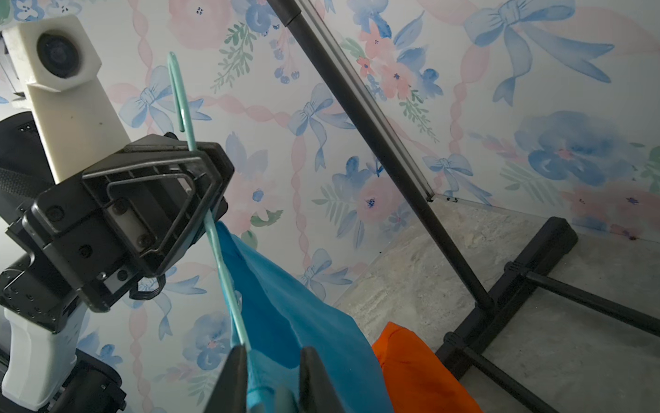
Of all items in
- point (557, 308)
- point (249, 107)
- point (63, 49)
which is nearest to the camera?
point (63, 49)

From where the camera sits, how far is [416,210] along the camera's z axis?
1.571 feet

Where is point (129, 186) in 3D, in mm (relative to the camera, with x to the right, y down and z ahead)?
(-105, -10, 148)

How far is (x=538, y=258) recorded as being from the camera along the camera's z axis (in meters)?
0.580

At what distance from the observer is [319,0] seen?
698 millimetres

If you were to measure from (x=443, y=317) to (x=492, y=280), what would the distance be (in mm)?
109

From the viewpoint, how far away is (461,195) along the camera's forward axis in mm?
847

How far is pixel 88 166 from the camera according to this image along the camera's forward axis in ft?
0.480

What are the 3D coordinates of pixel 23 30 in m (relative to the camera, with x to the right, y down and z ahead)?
(-0.146, -0.078, 0.123)

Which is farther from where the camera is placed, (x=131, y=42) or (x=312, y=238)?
(x=312, y=238)

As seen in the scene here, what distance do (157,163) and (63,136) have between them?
7.2cm

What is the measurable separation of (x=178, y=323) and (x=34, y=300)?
571 millimetres

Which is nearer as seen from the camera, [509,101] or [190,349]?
[509,101]

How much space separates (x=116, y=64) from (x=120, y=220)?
60.7cm

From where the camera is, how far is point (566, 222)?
596 millimetres

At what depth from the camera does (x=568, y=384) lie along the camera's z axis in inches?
18.63

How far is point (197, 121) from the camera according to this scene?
0.672 metres

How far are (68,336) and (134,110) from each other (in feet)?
1.520

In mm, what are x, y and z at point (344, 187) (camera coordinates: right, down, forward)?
(30, -51, 873)

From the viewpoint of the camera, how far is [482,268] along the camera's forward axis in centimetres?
66.6

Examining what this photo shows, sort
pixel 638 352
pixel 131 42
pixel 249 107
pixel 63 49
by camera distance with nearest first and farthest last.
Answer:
pixel 63 49 < pixel 638 352 < pixel 131 42 < pixel 249 107

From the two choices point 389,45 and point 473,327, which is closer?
point 473,327

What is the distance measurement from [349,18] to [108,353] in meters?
0.907
